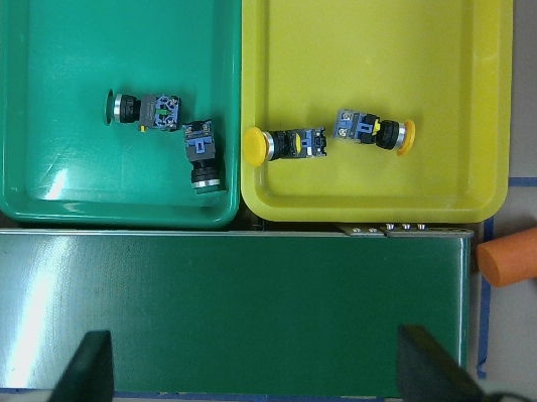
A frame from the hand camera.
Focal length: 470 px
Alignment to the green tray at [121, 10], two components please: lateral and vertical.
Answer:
Approximately 11.4 centimetres to the left and 18.7 centimetres up.
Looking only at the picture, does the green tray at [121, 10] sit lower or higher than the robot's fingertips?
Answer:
In the picture, the green tray at [121, 10] appears higher than the robot's fingertips.
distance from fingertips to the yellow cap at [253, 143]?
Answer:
Distance is 30.0 centimetres.
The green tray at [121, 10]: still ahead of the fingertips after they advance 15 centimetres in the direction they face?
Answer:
Yes
